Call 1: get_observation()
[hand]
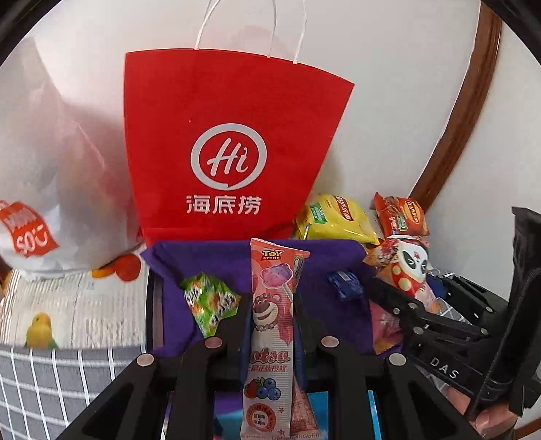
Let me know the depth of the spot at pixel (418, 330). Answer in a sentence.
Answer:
Along the camera's viewing axis, the spot at pixel (418, 330) is 96 millimetres out.
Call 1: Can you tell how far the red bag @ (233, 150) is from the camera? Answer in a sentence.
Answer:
The camera sees the red bag @ (233, 150) at a depth of 231 millimetres.
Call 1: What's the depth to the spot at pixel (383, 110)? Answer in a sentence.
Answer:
The spot at pixel (383, 110) appears at a camera distance of 386 millimetres.
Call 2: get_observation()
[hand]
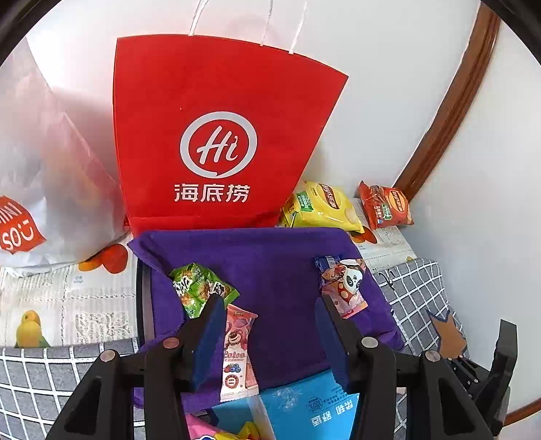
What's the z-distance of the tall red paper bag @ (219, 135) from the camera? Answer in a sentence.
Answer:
Seen from the camera, the tall red paper bag @ (219, 135) lies at a depth of 219 millimetres.
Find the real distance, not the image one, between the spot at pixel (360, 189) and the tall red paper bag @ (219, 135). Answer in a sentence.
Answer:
The distance separating the spot at pixel (360, 189) and the tall red paper bag @ (219, 135) is roughly 415 millimetres.
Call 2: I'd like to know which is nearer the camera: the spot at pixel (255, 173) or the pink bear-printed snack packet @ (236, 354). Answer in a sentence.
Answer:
Comparing the spot at pixel (255, 173) with the pink bear-printed snack packet @ (236, 354), the nearer to the camera is the pink bear-printed snack packet @ (236, 354).
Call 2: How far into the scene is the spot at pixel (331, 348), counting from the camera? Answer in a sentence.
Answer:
The distance from the camera to the spot at pixel (331, 348) is 79 millimetres.
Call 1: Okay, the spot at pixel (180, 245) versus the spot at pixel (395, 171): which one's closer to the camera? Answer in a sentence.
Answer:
Of the spot at pixel (180, 245) and the spot at pixel (395, 171), nearest the camera position is the spot at pixel (180, 245).
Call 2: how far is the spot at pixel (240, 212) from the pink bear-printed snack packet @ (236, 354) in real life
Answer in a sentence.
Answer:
The distance from the pink bear-printed snack packet @ (236, 354) to the spot at pixel (240, 212) is 185 millimetres.
